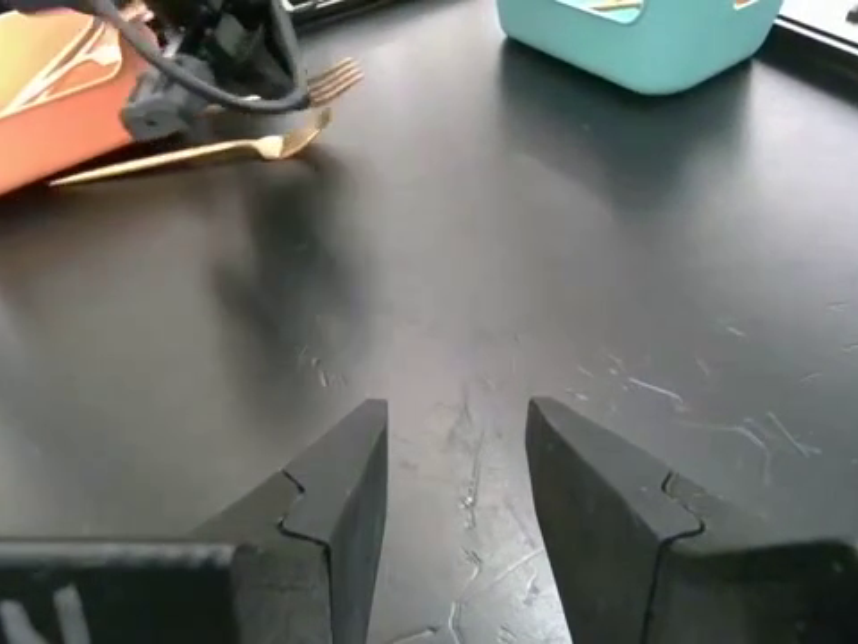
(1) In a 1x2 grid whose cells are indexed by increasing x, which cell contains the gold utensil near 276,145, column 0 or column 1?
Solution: column 0
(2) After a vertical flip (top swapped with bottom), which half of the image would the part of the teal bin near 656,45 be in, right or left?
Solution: right
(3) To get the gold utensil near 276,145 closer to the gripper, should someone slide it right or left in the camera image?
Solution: right
